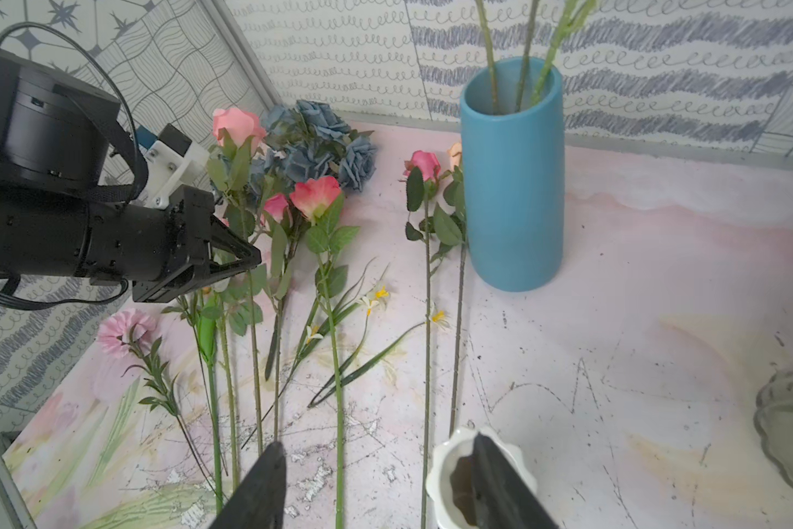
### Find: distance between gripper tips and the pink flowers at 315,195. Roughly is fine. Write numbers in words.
Four hundred forty-five millimetres.

